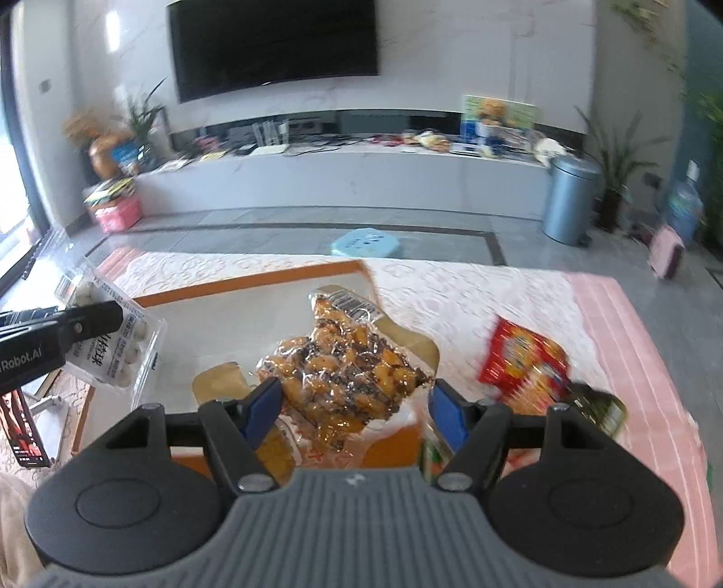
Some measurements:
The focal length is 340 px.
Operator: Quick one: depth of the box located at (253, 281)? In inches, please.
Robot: Its depth is about 14.2 in.
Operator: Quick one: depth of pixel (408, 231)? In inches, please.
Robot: Its depth is about 58.5 in.
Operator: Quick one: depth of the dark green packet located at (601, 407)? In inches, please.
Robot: Its depth is about 11.2 in.
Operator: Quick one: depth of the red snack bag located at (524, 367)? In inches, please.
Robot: Its depth is about 13.1 in.
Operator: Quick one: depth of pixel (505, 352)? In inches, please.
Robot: Its depth is about 13.5 in.
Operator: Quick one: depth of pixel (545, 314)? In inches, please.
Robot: Its depth is about 17.7 in.
